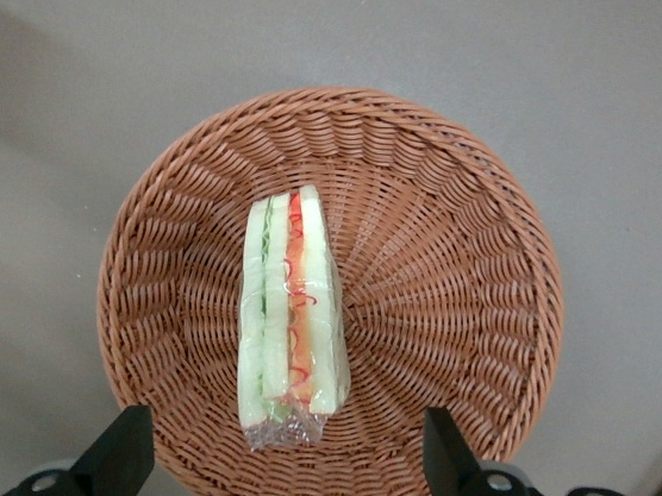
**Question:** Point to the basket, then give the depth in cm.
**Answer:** (466, 284), 32.0 centimetres

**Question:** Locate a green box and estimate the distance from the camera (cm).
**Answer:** I don't see a green box.

